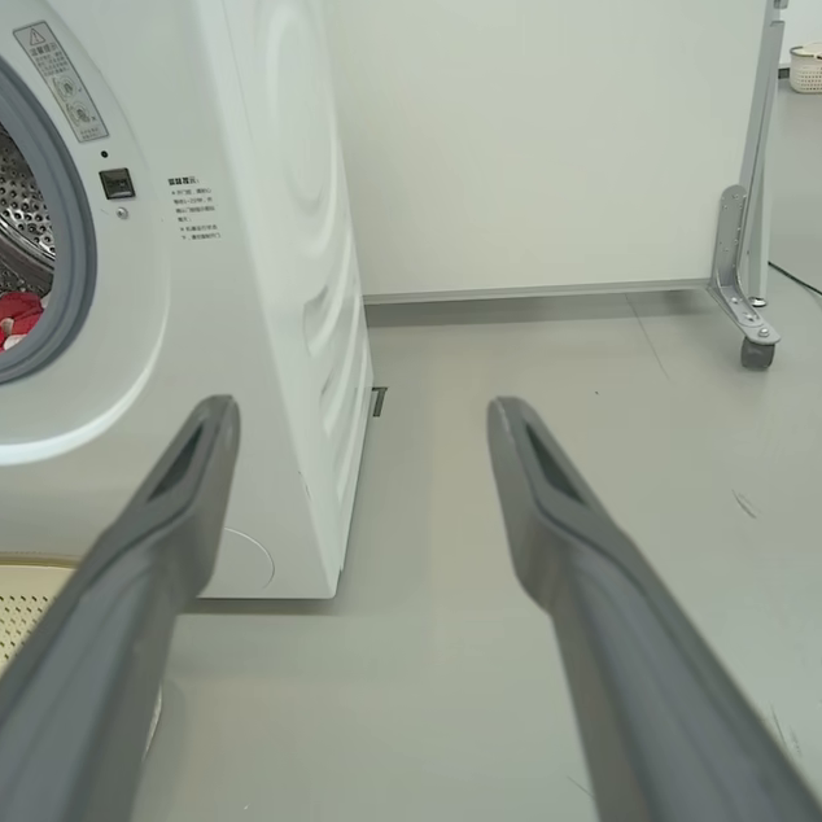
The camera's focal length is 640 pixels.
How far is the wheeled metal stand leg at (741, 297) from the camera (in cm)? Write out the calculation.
Actual span ≈ 24.2 cm
Edges: (721, 207), (757, 369)
Span in the image = sqrt((757 - 721)^2 + (369 - 207)^2) = 166 px
Depth = focal length * actual span / span in the image = 640 * 24.2 / 166 = 93.3 cm
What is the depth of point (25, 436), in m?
0.562
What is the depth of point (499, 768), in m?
0.485
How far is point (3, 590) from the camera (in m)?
0.577
